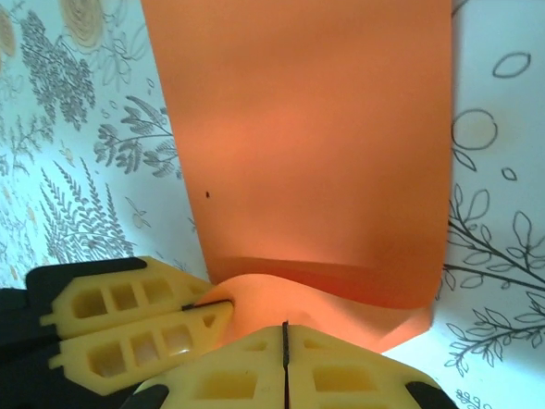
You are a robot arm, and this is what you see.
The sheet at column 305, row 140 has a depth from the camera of 0.10 meters.
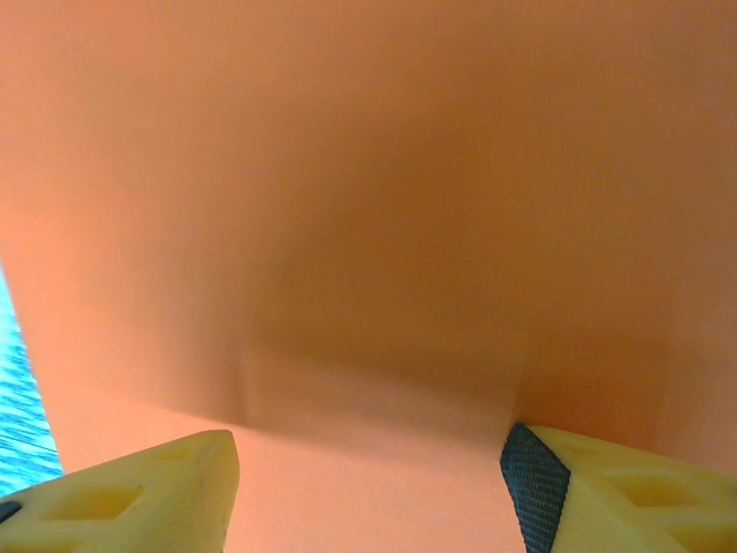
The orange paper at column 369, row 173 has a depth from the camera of 0.08 meters.
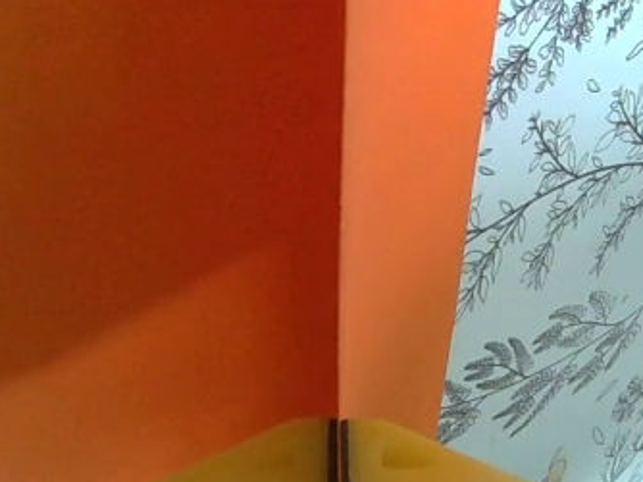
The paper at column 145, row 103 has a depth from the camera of 0.10 meters.
